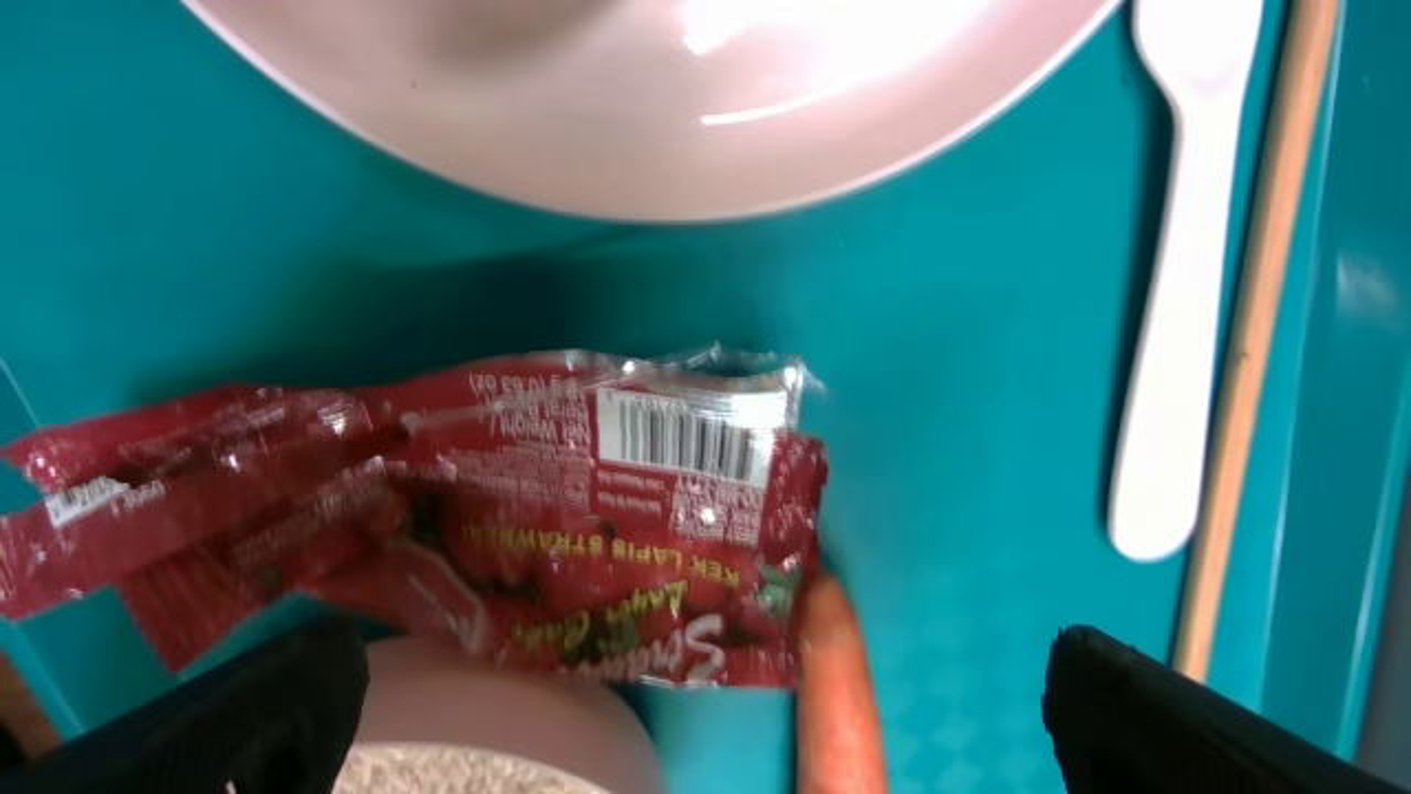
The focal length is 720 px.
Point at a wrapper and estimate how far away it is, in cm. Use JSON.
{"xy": [442, 519], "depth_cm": 14.7}
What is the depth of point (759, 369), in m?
0.149
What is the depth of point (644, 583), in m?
0.144
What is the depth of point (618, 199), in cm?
11.8
